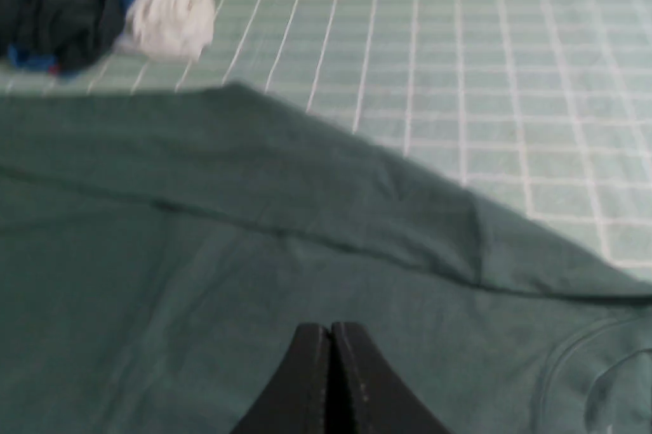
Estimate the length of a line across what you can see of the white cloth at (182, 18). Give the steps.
Actual size ≈ 9.9 cm
Endpoints: (126, 18), (214, 18)
Apparent size = 214 - 126 = 88 px
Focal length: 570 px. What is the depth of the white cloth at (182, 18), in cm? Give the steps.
Depth = focal length * actual size / apparent size = 570 * 9.9 / 88 = 64.1 cm
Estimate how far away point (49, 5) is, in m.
0.606
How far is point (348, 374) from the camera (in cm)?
9.2
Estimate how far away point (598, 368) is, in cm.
35.5
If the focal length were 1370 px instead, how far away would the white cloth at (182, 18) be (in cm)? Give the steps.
Depth = focal length * actual size / apparent size = 1370 * 9.9 / 88 = 154.1 cm
